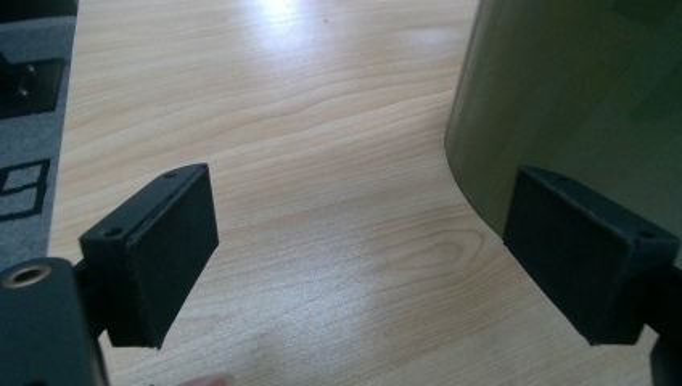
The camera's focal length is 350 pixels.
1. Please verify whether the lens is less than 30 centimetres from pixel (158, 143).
yes
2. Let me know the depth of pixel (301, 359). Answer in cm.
Looks like 12.8 centimetres.
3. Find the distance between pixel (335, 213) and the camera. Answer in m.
About 0.167 metres from the camera.
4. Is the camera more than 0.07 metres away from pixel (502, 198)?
yes
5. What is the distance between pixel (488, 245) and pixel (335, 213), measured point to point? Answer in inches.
About 2.8 inches, straight-line.
